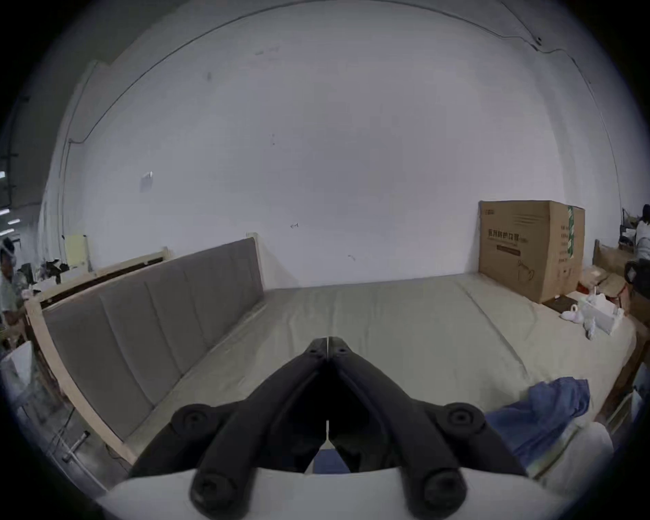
The camera is separated from the spot at 352,257 by 118.8 centimeters.
As for the spot at 468,397 and the spot at 278,154, the farther away is the spot at 278,154.
The camera depth at the spot at 212,196 is 116.2 centimeters.
